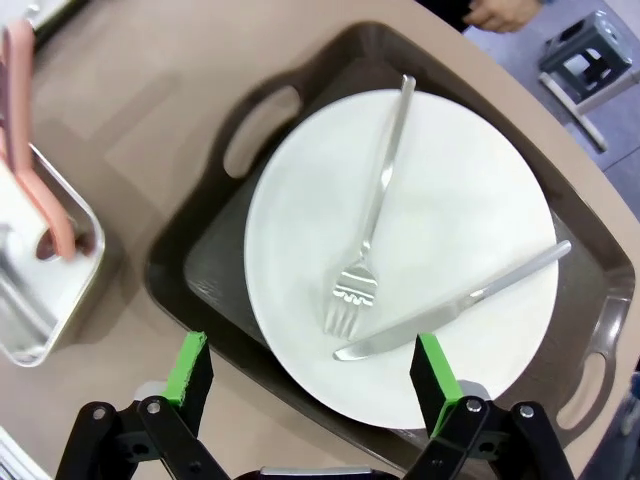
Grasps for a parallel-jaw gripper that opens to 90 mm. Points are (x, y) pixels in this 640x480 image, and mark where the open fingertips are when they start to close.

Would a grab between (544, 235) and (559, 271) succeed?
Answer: Yes

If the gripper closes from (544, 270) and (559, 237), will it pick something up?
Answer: No

